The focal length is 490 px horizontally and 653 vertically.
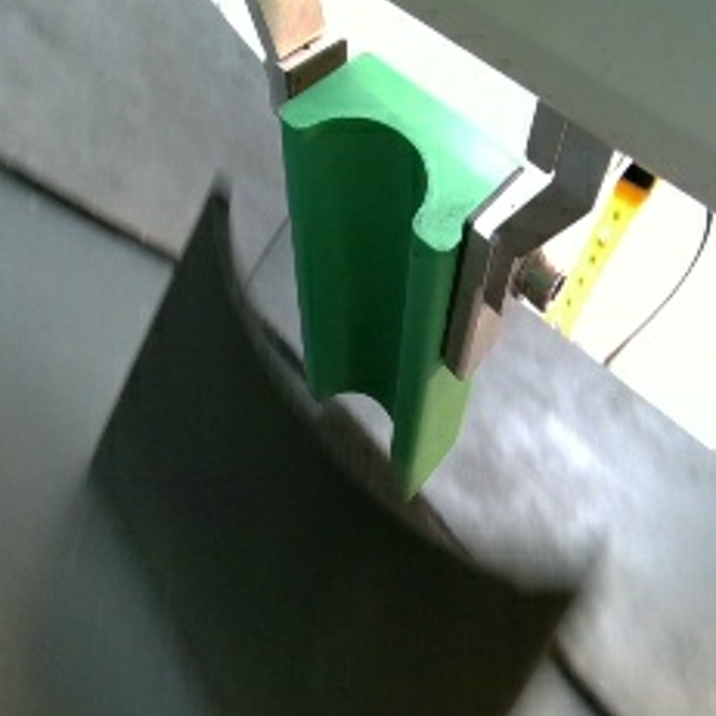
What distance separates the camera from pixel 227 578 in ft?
0.377

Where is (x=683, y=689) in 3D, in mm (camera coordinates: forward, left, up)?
(267, -180, -137)

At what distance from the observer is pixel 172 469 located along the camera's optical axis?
12.9 cm

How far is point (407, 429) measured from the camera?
0.151 meters

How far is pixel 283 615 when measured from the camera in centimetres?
10.6

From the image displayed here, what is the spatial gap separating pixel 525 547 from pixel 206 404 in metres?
0.249

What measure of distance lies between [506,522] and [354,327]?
195mm

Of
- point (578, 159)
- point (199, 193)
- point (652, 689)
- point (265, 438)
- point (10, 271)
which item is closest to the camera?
point (578, 159)

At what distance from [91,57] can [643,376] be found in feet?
1.744

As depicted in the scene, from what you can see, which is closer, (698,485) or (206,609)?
(206,609)

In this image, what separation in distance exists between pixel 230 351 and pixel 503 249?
6.9 centimetres

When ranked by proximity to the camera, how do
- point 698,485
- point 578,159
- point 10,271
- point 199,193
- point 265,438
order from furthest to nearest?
point 199,193, point 698,485, point 10,271, point 265,438, point 578,159

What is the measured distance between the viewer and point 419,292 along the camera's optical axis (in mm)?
115

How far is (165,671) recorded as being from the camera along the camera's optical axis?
0.109m

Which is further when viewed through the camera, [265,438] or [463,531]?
[463,531]

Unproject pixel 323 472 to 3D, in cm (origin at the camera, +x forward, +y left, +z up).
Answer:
(10.6, 0.7, -1.9)

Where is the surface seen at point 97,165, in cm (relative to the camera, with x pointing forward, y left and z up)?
(32.7, 17.7, 9.8)

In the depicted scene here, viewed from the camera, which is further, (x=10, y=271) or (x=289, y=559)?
(x=10, y=271)

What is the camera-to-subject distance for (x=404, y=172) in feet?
0.432

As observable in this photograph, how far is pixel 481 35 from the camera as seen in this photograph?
75 mm

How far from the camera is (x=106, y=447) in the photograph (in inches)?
5.64

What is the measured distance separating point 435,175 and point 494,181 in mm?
14

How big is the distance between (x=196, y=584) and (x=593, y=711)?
246 millimetres
